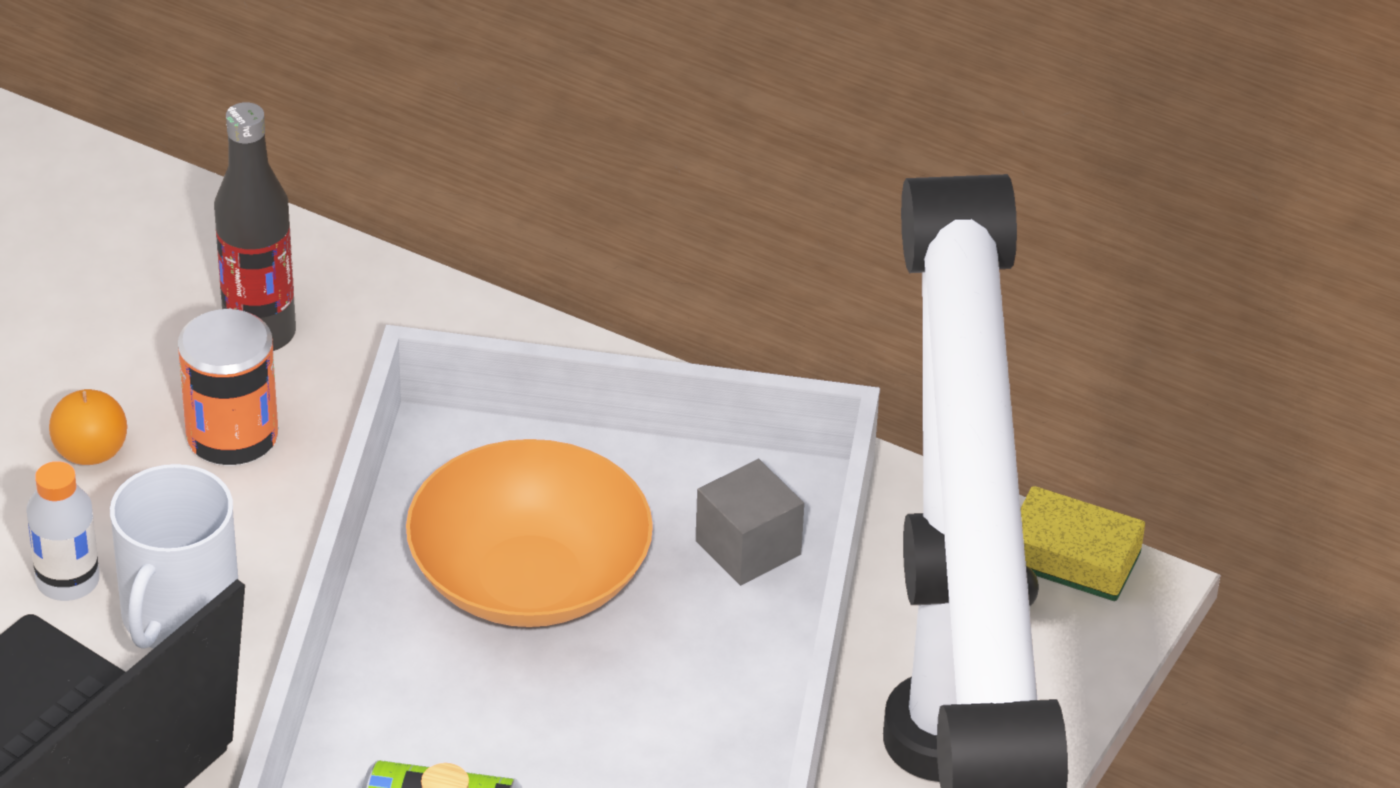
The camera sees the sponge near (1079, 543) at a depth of 10 ft.
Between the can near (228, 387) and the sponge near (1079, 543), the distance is 2 ft.
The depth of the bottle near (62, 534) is 10 ft.
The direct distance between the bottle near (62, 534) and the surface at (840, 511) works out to 2 ft.
